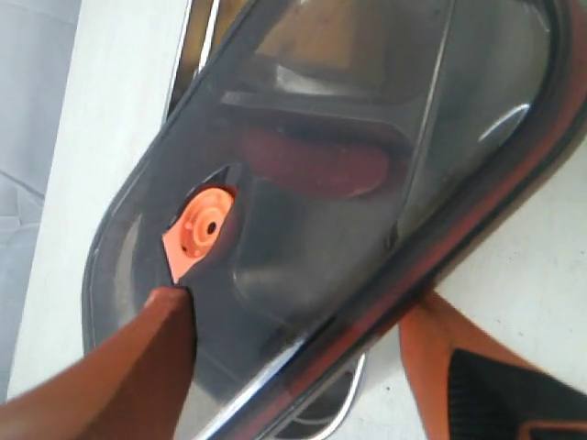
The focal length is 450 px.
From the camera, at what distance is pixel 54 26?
53.6 cm

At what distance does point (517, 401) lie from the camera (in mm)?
67

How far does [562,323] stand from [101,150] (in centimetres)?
39.0

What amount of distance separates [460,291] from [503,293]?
0.67 inches

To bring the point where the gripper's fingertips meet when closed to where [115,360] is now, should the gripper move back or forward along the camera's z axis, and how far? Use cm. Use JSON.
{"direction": "back", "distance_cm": 3.9}

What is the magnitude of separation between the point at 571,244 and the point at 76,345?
398 mm

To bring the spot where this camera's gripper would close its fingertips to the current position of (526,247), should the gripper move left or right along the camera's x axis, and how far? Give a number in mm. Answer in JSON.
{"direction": "right", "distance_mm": 88}

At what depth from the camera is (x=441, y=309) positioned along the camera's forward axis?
10.0 cm

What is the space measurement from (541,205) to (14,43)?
0.56 metres

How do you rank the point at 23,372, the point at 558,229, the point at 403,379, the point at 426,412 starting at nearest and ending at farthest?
the point at 426,412 < the point at 558,229 < the point at 403,379 < the point at 23,372

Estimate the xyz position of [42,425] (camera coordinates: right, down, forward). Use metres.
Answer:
(-0.033, 0.030, 0.061)

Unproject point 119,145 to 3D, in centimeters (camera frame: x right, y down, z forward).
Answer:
(-15.3, -4.8, 40.3)

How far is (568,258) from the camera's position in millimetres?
165

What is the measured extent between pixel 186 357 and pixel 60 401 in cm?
4.3

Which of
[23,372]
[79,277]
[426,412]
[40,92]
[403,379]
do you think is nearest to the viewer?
[426,412]

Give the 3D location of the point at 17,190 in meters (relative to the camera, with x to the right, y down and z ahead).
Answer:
(-0.326, -0.011, 0.543)

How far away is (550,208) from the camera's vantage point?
17.1cm

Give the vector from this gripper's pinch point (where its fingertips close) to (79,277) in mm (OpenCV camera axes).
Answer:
(-199, 41, 303)

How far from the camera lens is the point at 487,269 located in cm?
18.4

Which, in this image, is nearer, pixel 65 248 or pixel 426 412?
pixel 426 412

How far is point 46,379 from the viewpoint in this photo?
0.44 meters

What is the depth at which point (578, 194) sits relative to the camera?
6.49 inches

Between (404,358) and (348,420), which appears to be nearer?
(404,358)

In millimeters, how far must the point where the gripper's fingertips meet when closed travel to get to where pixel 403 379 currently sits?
103

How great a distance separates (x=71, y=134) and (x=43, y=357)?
0.23 m

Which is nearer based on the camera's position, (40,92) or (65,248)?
(65,248)

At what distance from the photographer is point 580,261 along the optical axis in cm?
16.3
